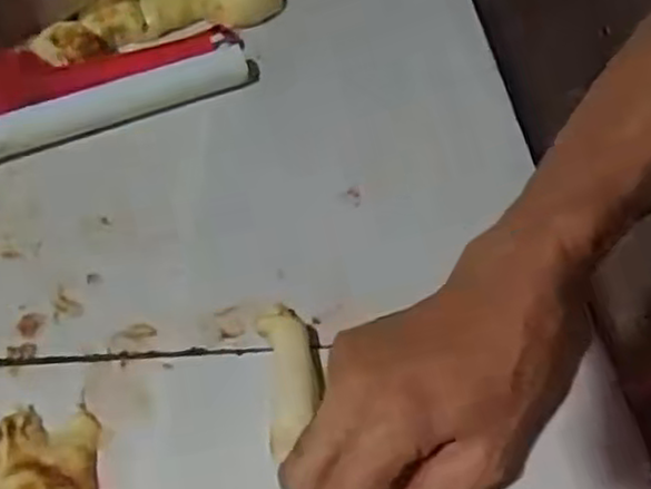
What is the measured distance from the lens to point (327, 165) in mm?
552

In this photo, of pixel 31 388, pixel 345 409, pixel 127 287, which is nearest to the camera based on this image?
pixel 345 409

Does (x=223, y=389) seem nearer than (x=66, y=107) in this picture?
Yes

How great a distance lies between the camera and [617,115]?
371 mm

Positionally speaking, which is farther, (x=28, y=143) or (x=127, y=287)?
(x=28, y=143)

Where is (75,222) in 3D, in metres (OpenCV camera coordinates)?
(-0.146, -0.013, 0.443)

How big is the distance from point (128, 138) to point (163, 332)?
15.2 centimetres

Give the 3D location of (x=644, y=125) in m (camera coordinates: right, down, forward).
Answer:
(0.136, -0.052, 0.361)

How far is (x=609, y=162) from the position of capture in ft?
1.167

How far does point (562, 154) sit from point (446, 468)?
0.154 meters

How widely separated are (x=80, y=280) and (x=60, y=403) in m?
0.073

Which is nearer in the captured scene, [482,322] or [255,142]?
[482,322]

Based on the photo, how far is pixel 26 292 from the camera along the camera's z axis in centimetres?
40.9

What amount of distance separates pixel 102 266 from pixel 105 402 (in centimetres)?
8.3

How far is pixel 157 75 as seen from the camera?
49.9 cm

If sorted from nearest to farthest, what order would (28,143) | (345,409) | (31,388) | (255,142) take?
(345,409) → (31,388) → (28,143) → (255,142)

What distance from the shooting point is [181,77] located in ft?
1.659

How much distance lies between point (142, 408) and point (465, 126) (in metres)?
0.316

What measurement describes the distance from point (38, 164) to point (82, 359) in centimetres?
14.5

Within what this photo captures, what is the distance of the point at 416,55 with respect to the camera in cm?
57.8

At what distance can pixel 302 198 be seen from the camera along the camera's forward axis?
545 mm

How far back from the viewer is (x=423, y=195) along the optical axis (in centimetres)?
56.3

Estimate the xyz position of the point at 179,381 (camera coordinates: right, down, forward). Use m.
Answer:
(-0.072, 0.068, 0.384)
